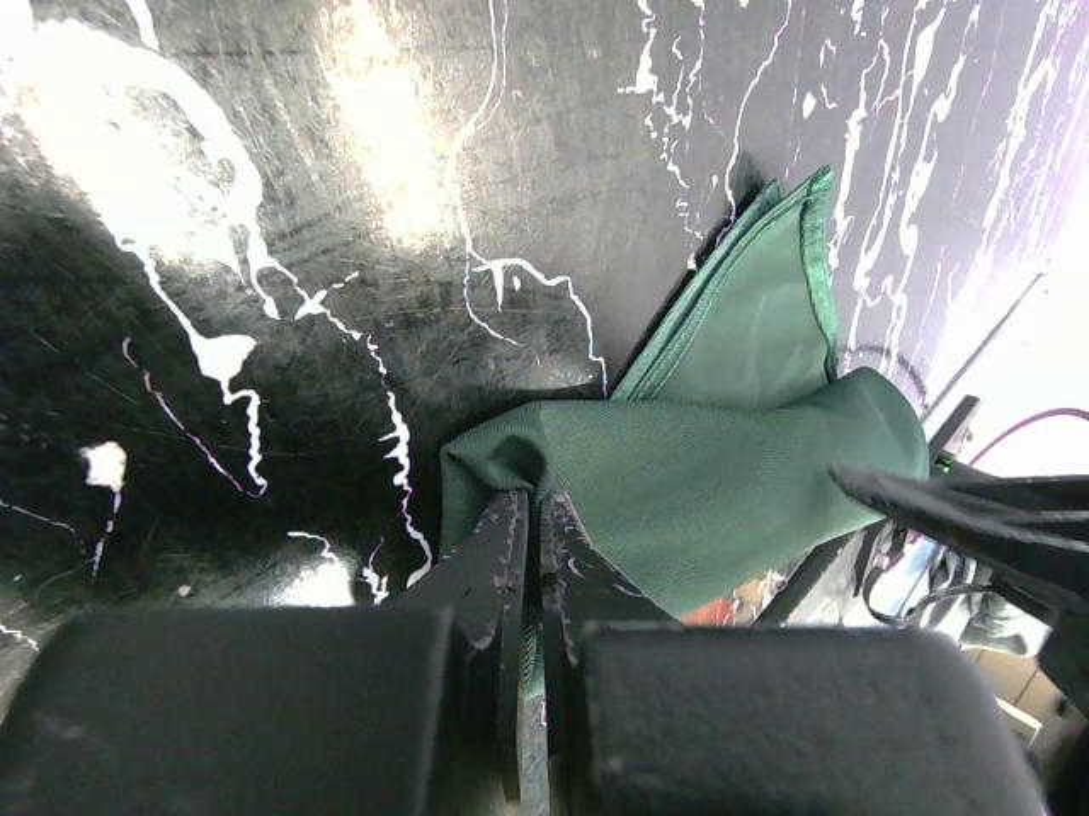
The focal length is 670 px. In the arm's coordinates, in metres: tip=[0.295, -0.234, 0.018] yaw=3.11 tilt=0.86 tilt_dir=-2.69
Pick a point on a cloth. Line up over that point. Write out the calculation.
Cloth: pixel (693, 475)
Where the gripper would land: (538, 500)
Error right in the image ≈ 0.051 m
Error up in the image ≈ -0.014 m (measured parallel to the ground, though from here the point appears above the landing spot)
Image right, in the arm's axes = (cos(yaw), sin(yaw)) = (cos(3.11), sin(3.11)) = (-1.000, 0.032)
Image up, in the arm's axes = (-sin(yaw), cos(yaw)) = (-0.032, -1.000)
Move = error right × image right + error up × image up = 0.051 × (-1.000, 0.032) + (-0.014) × (-0.032, -1.000) = (-0.051, 0.016) m
Goal = tip + move = (0.295, -0.234) + (-0.051, 0.016) = (0.244, -0.218) m
Distance to move = √((-0.051)² + 0.016²) = 0.053 m
Already lined up (within 0.02 m)? 0.053 ≥ 0.02, so no
